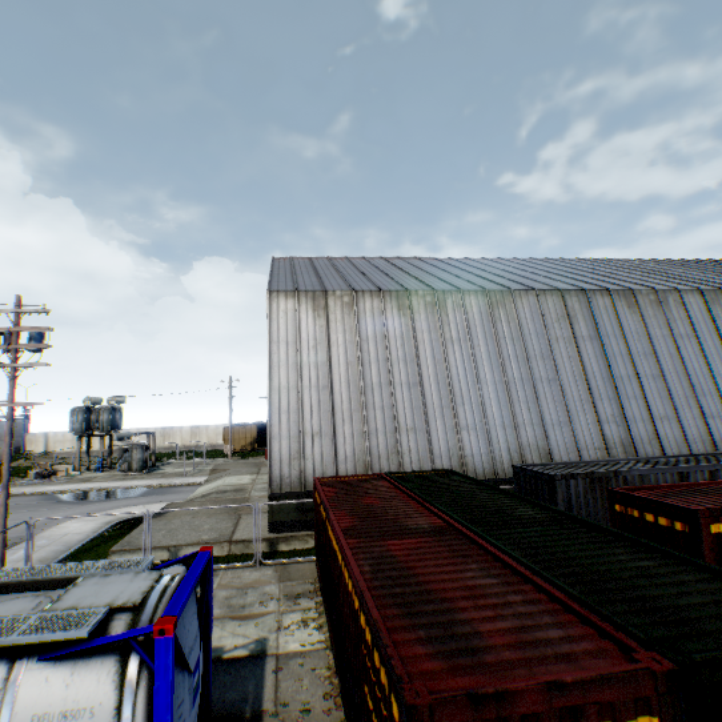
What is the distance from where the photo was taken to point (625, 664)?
4266mm

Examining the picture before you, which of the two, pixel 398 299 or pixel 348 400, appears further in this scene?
pixel 398 299

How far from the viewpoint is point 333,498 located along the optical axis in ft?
41.0

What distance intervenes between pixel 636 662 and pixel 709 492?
1011cm

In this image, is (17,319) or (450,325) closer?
(17,319)

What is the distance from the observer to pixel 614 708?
4.09 meters

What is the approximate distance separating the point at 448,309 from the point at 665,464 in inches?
434

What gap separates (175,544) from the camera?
16.5 m

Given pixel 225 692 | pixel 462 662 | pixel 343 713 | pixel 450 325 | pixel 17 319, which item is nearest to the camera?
pixel 462 662

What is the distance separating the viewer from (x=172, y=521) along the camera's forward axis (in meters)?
19.9

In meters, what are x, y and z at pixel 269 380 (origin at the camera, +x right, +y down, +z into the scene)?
(-4.25, 0.86, 19.59)

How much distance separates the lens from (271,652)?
394 inches

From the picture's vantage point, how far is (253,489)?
89.6 feet

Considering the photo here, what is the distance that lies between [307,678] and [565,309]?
21067 millimetres

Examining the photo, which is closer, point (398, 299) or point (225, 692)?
point (225, 692)

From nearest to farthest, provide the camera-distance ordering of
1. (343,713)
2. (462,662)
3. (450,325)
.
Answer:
(462,662) → (343,713) → (450,325)

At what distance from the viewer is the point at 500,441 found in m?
20.4

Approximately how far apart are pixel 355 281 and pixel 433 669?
21142 millimetres

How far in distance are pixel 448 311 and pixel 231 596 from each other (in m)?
15.9

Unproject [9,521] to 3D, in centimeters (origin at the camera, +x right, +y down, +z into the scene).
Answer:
(-2001, 910, 2373)

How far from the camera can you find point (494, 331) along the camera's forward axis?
22265 millimetres

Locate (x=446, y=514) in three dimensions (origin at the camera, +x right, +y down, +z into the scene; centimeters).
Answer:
(195, 351, 1007)

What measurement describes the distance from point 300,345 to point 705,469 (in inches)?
642
